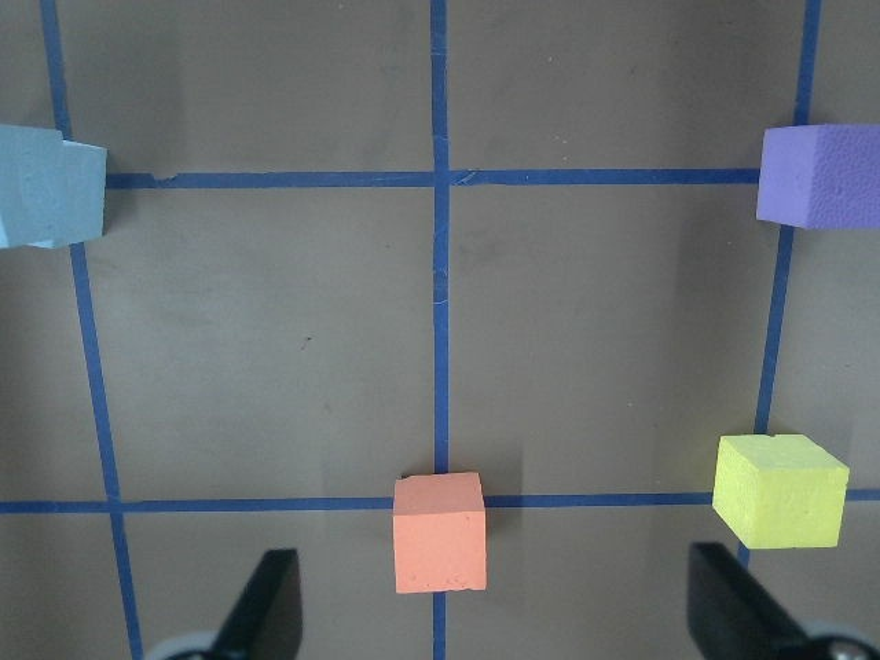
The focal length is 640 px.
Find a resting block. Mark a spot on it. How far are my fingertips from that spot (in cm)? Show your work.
Where the fingertips would meet: pixel (490, 562), depth ≈ 16.0 cm
Resting block: pixel (780, 487), depth ≈ 41.9 cm
Ahead = object depth - fingertip depth = 41.9 - 16.0 = 25.9 cm
Right of the fingertips ≈ 21.0 cm
Down from the fingertips ≈ 4.4 cm
Distance = √(ahead² + right² + down²) = √(25.9² + 21.0² + 4.4²) = 33.6 cm
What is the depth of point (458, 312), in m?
0.448
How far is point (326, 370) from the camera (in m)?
0.456
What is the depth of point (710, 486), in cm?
48.5
